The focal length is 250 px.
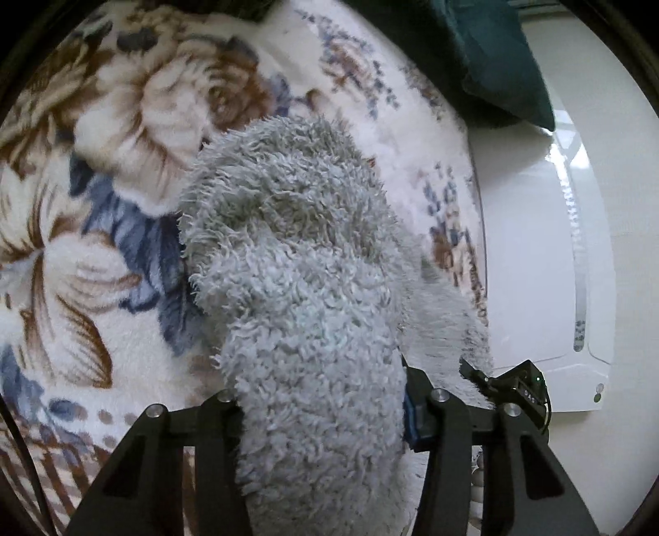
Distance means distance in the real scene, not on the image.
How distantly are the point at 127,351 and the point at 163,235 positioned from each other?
0.268 ft

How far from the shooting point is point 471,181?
2.105 feet

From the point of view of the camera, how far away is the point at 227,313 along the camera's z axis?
92mm

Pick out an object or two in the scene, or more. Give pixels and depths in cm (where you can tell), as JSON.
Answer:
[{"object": "dark teal cloth", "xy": [494, 57]}, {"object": "pants", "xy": [297, 264], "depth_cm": 9.6}, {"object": "floral blanket", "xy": [103, 230]}]

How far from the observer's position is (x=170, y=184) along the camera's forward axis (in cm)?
14.1

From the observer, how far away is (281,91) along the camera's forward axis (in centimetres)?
20.6

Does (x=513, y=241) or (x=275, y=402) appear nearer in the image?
(x=275, y=402)

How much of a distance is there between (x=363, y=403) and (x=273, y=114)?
0.24 metres

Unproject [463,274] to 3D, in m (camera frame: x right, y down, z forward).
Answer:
(0.291, -0.014, 0.500)

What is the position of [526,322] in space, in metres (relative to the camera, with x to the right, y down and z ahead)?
(0.653, 0.140, 0.645)

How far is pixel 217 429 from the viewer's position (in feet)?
0.20

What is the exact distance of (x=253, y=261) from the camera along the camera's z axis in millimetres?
95

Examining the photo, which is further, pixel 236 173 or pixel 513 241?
pixel 513 241

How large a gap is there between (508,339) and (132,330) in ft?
3.09

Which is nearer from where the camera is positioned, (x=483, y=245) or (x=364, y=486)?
(x=364, y=486)

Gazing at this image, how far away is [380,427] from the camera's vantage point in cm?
7.3

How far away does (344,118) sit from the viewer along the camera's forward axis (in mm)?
266
